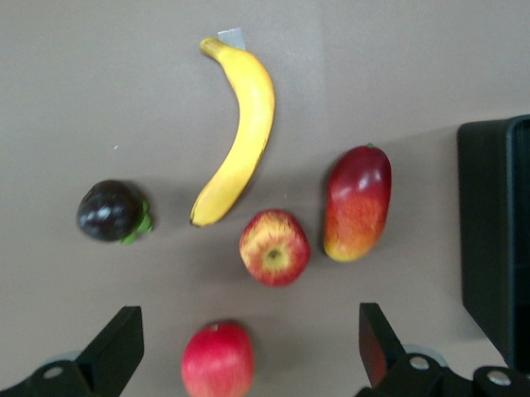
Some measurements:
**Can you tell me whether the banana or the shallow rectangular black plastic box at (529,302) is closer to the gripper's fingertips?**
the banana

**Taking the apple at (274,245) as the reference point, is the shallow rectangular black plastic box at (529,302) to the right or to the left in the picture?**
right

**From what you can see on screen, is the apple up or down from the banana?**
down

